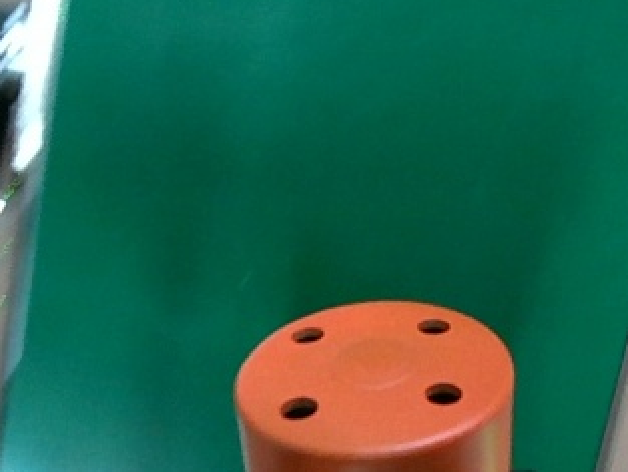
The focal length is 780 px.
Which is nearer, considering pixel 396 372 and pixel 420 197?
pixel 396 372

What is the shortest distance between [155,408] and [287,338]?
0.195 feet

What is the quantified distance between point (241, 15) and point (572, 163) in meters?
0.09

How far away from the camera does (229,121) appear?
177 millimetres

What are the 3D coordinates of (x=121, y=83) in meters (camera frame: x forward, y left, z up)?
(0.173, 0.040, 0.033)

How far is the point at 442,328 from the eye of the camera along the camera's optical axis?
146 millimetres

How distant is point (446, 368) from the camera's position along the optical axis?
13.0cm

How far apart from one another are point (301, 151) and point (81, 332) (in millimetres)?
64

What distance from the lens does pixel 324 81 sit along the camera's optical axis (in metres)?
0.18

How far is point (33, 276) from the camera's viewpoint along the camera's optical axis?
0.18 metres

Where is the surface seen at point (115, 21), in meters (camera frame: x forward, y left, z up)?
(0.170, 0.041, 0.045)

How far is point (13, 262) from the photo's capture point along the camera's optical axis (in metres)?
0.18

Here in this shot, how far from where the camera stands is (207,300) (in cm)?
18.6

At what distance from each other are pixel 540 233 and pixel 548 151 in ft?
0.07

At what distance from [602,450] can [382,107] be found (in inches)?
4.50

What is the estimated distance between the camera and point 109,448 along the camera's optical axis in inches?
7.54

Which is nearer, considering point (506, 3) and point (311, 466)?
point (311, 466)

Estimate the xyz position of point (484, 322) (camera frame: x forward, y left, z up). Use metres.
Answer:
(0.195, -0.044, -0.022)

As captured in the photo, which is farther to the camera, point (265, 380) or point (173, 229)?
point (173, 229)

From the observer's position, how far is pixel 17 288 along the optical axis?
0.595 feet

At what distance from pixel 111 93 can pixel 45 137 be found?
16 millimetres
